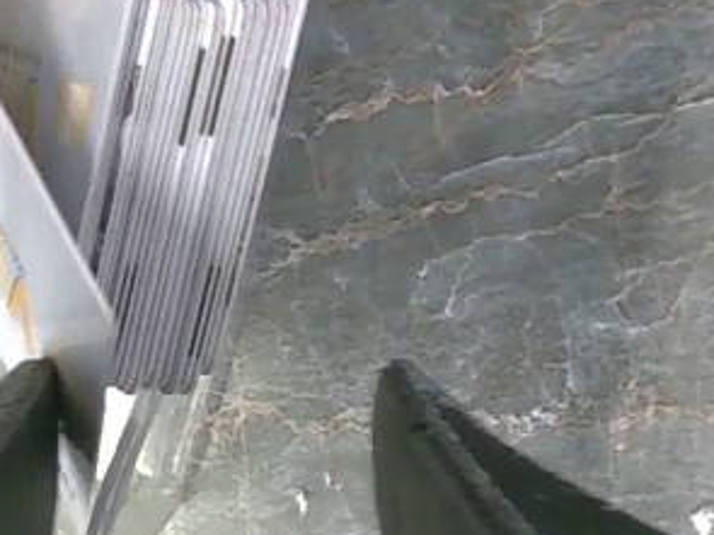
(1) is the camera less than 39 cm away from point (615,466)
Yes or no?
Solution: yes
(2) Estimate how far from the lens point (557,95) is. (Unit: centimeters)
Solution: 18.8 cm
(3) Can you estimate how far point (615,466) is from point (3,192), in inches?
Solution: 4.7 in
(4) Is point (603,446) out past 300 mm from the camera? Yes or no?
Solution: no
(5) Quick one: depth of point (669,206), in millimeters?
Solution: 188 mm
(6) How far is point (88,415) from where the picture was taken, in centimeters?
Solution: 13.3 cm
